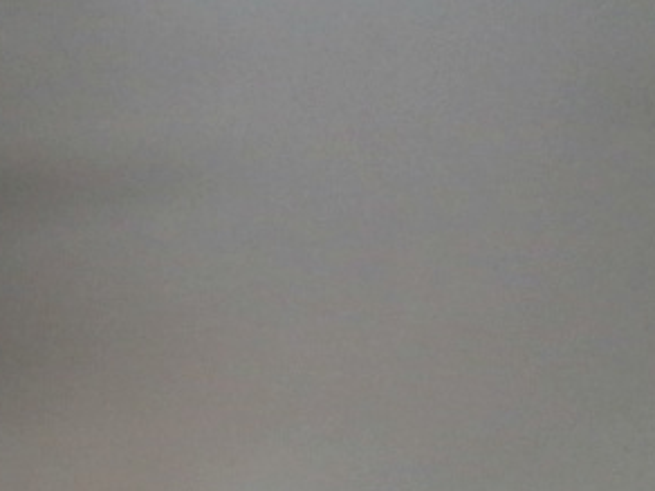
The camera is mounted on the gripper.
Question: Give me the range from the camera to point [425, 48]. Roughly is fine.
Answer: Point [425, 48] sits about 54 centimetres away.

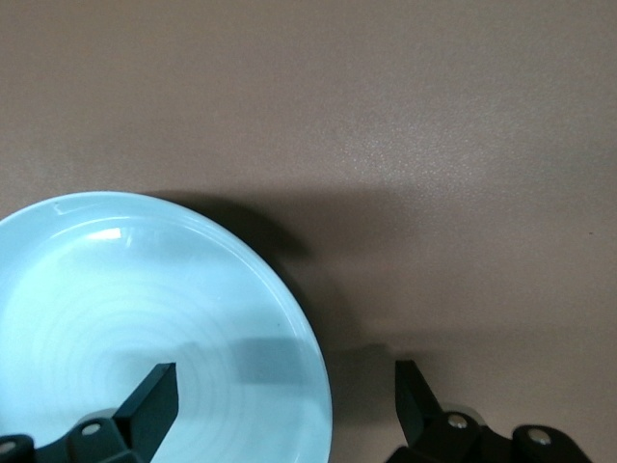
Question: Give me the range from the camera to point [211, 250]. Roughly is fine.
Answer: Point [211, 250] sits about 17 centimetres away.

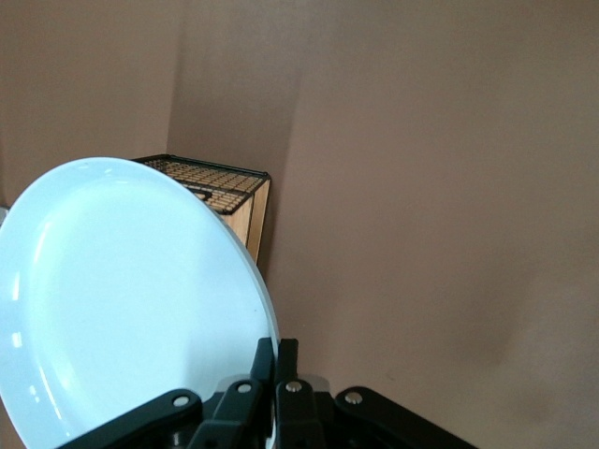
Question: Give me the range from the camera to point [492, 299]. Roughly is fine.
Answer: Point [492, 299] sits about 57 centimetres away.

